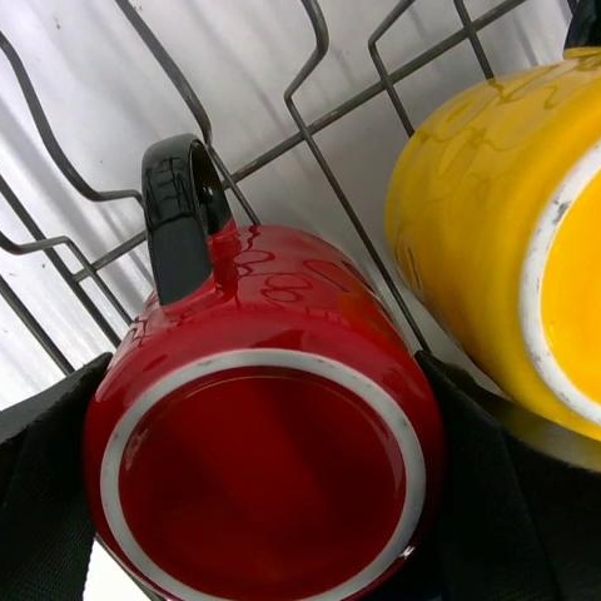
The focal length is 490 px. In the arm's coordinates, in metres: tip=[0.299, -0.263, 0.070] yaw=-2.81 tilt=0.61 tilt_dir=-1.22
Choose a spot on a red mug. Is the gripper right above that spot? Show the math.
Red mug: at (264, 445)
Where the gripper would land: (264, 363)
Offset right in the image ≈ 0.001 m
Offset up in the image ≈ 0.004 m
Image right, in the arm's axes = (cos(yaw), sin(yaw)) = (cos(-2.81), sin(-2.81)) = (-0.946, -0.326)
Image up, in the arm's axes = (-sin(yaw), cos(yaw)) = (0.326, -0.946)
Move = offset right × image right + offset up × image up = 0.001 × (-0.946, -0.326) + 0.004 × (0.326, -0.946) = (0.000, -0.004) m
New position = tip + move = (0.299, -0.263) + (0.000, -0.004) = (0.299, -0.267) m
Distance to move = √(0.000² + (-0.004)²) = 0.004 m
Lined up (within 0.02 m)? 0.004 < 0.02, so yes
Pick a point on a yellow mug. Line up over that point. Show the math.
Yellow mug: at (526, 205)
Where the gripper would land: (264, 363)
Offset right in the image ≈ 0.049 m
Offset up in the image ≈ 0.051 m
Image right, in the arm's axes = (cos(yaw), sin(yaw)) = (cos(-2.81), sin(-2.81)) = (-0.946, -0.326)
Image up, in the arm's axes = (-sin(yaw), cos(yaw)) = (0.326, -0.946)
Move = offset right × image right + offset up × image up = 0.049 × (-0.946, -0.326) + 0.051 × (0.326, -0.946) = (-0.030, -0.064) m
New position = tip + move = (0.299, -0.263) + (-0.030, -0.064) = (0.269, -0.327) m
Distance to move = √((-0.030)² + (-0.064)²) = 0.071 m
Already lined up (within 0.02 m)? 0.071 ≥ 0.02, so no
